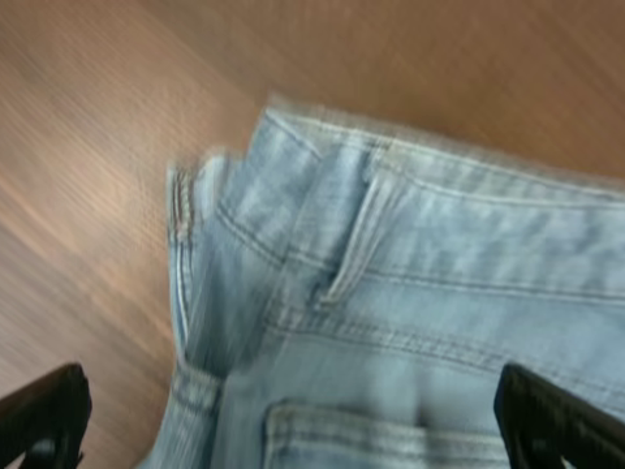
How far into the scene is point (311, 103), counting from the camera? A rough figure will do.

19 cm

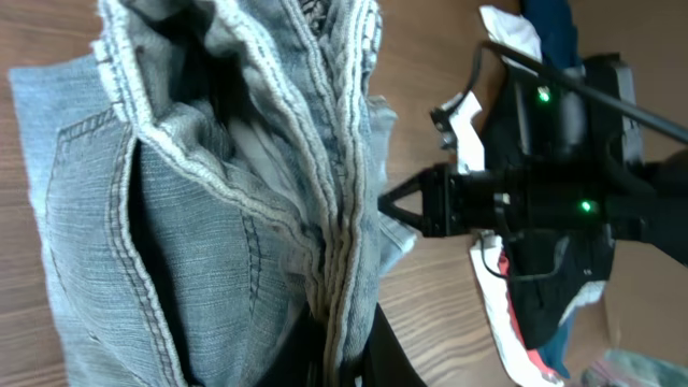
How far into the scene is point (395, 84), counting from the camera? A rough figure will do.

44 cm

